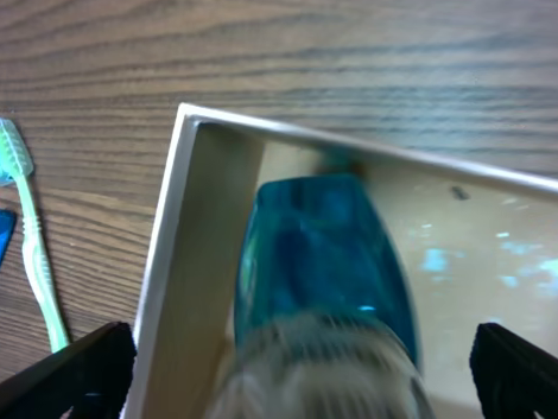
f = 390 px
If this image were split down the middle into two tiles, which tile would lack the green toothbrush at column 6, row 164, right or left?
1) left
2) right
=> 2)
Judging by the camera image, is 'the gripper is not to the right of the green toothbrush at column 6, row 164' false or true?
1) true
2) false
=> 2)
